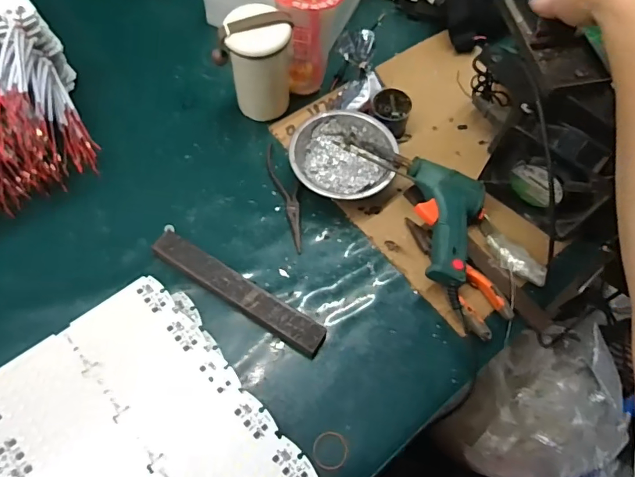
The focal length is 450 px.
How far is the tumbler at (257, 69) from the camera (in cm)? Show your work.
Edge pixels: (254, 2), (254, 121)
Actual size ≈ 14.6 cm
Size in pixels = 121 − 2 = 119 px
Distance from the camera = focal length × actual size ÷ size in pixels = 450 × 14.6 ÷ 119 = 55.2 cm
